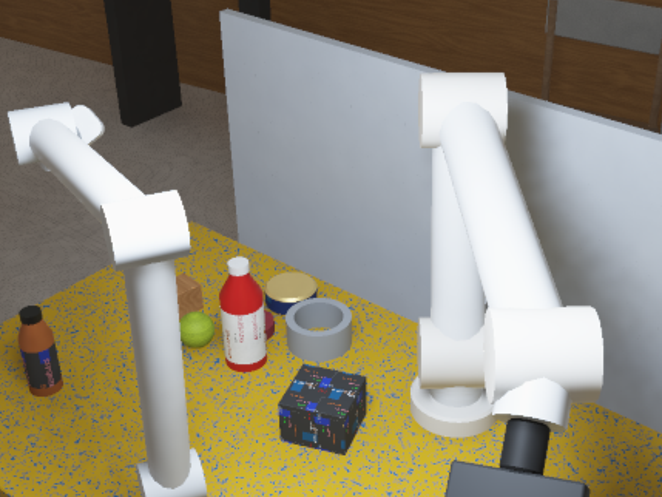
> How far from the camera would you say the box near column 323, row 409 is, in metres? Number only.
1.38
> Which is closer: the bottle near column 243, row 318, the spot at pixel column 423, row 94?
spot at pixel column 423, row 94
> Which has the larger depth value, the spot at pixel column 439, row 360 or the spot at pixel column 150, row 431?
spot at pixel column 439, row 360
